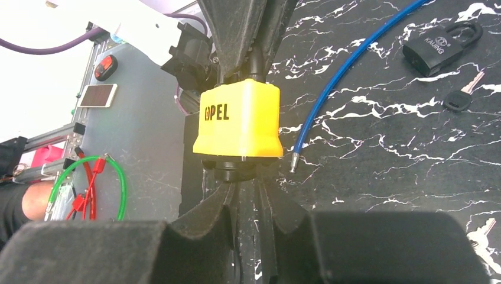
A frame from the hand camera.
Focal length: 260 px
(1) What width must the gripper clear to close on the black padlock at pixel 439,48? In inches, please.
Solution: 2.1 inches
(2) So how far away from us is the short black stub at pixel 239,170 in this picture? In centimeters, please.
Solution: 12.2 centimeters
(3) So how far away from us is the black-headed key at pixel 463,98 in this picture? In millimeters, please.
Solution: 327 millimeters
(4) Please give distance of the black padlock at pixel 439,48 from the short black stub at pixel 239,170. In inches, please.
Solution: 14.5 inches
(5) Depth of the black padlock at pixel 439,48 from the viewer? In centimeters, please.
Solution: 34.1 centimeters
